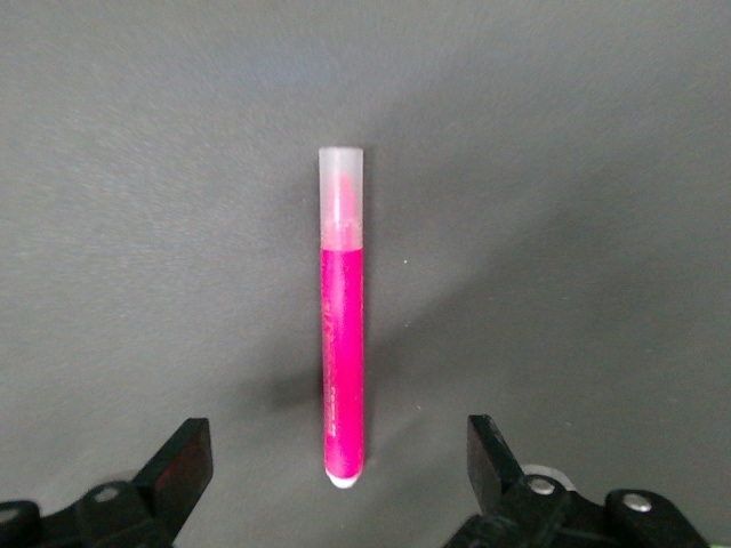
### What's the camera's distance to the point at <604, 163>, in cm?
Approx. 17.5cm.

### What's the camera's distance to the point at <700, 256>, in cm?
Approx. 18.7cm.

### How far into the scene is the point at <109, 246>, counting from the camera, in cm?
Approx. 16.6cm.

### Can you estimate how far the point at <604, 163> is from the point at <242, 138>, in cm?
Approx. 14.1cm.

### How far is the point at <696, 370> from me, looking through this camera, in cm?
Approx. 19.8cm.

